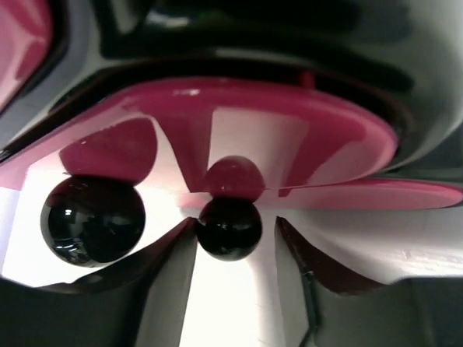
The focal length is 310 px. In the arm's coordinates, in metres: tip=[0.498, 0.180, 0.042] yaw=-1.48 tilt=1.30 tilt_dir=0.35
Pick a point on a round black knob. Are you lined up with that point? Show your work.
Round black knob: pixel (92, 223)
Spot straight below the gripper: (236, 225)
Gap right in the picture ≈ 0.013 m, ignoring height (the point only appears left of the landing spot because of the viewpoint)
Gap up in the picture ≈ -0.012 m
Picture right, in the arm's axes = (cos(yaw), sin(yaw)) = (cos(-1.48), sin(-1.48)) = (0.091, -0.996)
Picture up, in the arm's axes = (-sin(yaw), cos(yaw)) = (0.996, 0.091)
Move = gap right · picture right + gap up · picture up = 0.013 · (0.091, -0.996) + (-0.012) · (0.996, 0.091) = (-0.011, -0.014) m
Target = tip + move = (0.498, 0.180) + (-0.011, -0.014) = (0.487, 0.166) m
Length of the move = √((-0.011)² + (-0.014)²) = 0.018 m
Lined up (within 0.02 m)? 0.018 < 0.02, so yes
